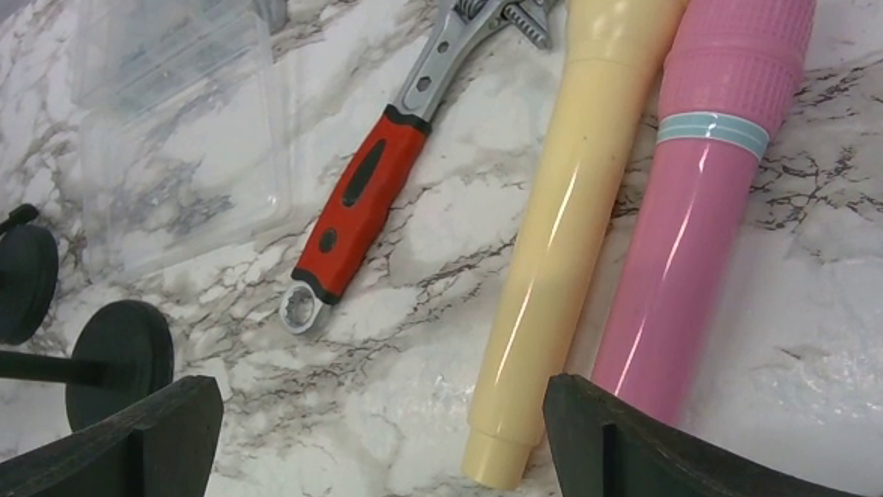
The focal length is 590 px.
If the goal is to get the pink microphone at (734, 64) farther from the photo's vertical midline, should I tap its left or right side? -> left
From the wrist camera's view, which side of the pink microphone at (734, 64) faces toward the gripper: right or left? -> left
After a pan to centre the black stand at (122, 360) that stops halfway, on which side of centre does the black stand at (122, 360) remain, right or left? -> left
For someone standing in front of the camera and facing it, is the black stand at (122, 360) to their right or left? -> right
